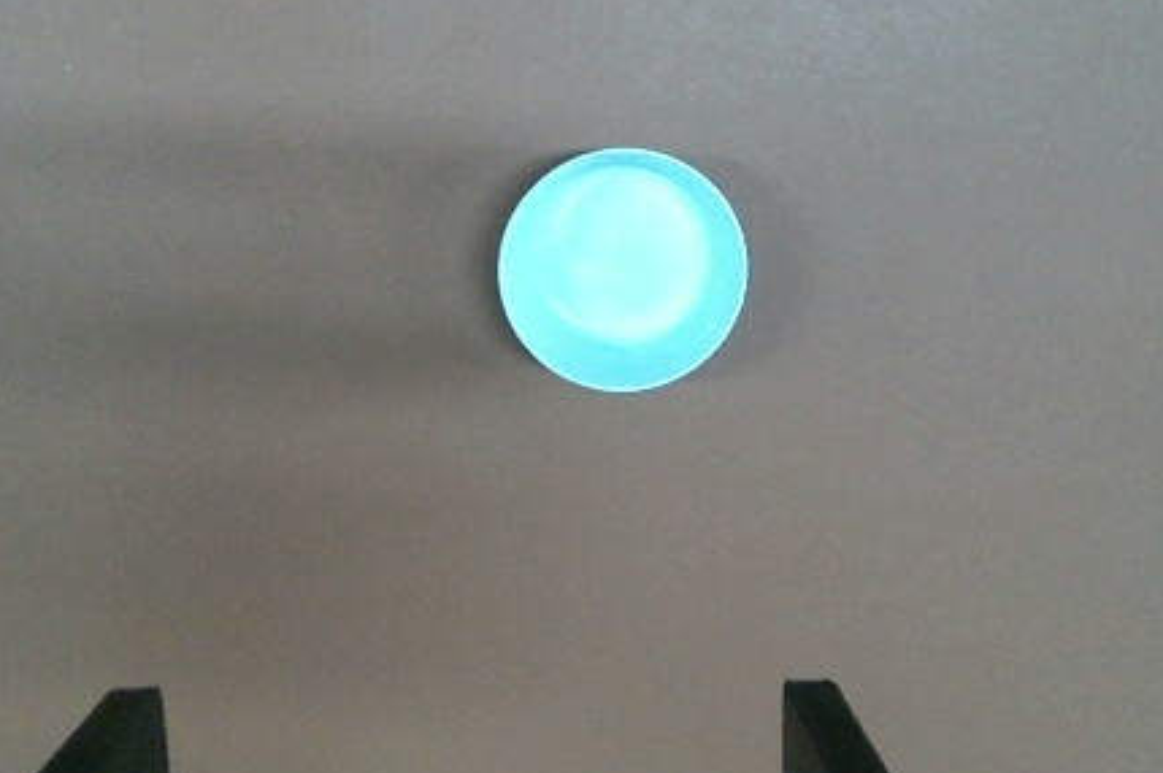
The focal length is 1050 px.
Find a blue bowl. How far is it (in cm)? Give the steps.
Location: (626, 255)
Opposite edges: (499, 270), (747, 270)
Apparent size = 747 - 499 = 248 px
Real size: about 12.3 cm
Distance = focal length * real size / apparent size = 1050 * 12.3 / 248 = 52.1 cm
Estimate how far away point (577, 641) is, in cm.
60.2
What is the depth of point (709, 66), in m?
0.518
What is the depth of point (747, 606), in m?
0.591
